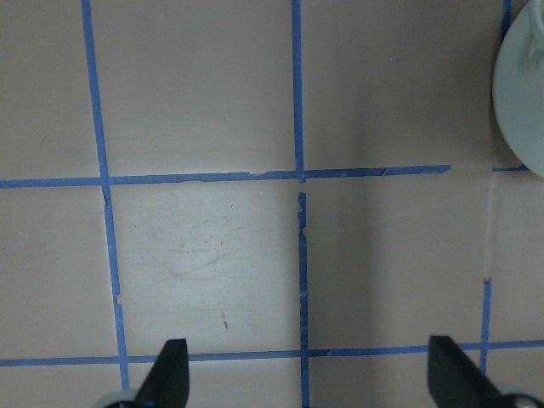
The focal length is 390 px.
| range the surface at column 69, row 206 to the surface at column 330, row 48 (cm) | 36.9 |
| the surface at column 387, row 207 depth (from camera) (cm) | 49.3 |
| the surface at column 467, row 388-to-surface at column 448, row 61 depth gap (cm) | 34.8 |
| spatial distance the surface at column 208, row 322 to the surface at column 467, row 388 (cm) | 43.8 |
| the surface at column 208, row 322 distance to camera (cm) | 51.6 |
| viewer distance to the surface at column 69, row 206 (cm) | 48.8 |
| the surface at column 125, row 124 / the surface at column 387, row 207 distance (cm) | 33.5 |
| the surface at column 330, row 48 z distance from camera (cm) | 45.9 |
